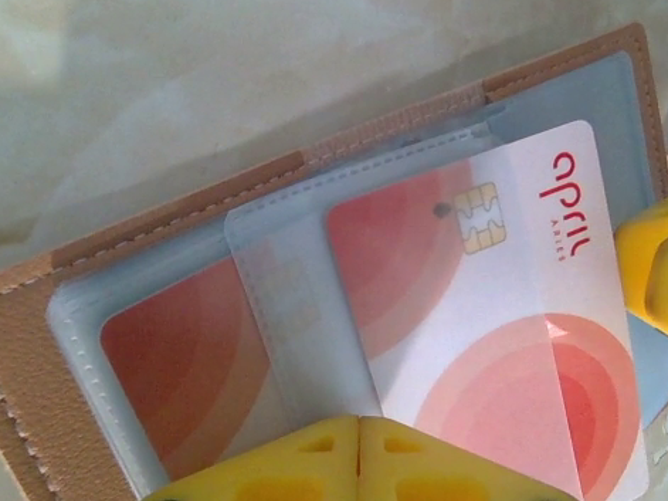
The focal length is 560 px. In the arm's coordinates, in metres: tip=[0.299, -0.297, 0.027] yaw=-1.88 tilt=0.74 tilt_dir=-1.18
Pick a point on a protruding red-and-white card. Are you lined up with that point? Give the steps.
Protruding red-and-white card: pixel (505, 324)
Where the gripper would land, going straight down: (316, 422)
Gap right in the picture ≈ 0.027 m
Gap up in the picture ≈ 0.019 m
Picture right, in the arm's axes = (cos(yaw), sin(yaw)) = (cos(-1.88), sin(-1.88)) = (-0.304, -0.953)
Picture up, in the arm's axes = (-sin(yaw), cos(yaw)) = (0.953, -0.304)
Move = gap right * picture right + gap up * picture up = 0.027 * (-0.304, -0.953) + 0.019 * (0.953, -0.304) = (0.010, -0.032) m
Goal = tip + move = (0.299, -0.297) + (0.010, -0.032) = (0.309, -0.329) m
Distance to move = sqrt(0.010^2 + (-0.032)^2) = 0.034 m
Lined up (within 0.02 m)? 0.034 >= 0.02, so no
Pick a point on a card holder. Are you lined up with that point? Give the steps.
Card holder: pixel (9, 366)
Where the gripper would land, going straight down: (316, 422)
Gap right in the picture ≈ -0.049 m
Gap up in the picture ≈ 0.017 m
Picture right, in the arm's axes = (cos(yaw), sin(yaw)) = (cos(-1.88), sin(-1.88)) = (-0.304, -0.953)
Picture up, in the arm's axes = (-sin(yaw), cos(yaw)) = (0.953, -0.304)
Move = gap right * picture right + gap up * picture up = -0.049 * (-0.304, -0.953) + 0.017 * (0.953, -0.304) = (0.031, 0.042) m
Goal = tip + move = (0.299, -0.297) + (0.031, 0.042) = (0.330, -0.255) m
Distance to move = sqrt(0.031^2 + 0.042^2) = 0.052 m
Lined up (within 0.02 m)? 0.052 >= 0.02, so no
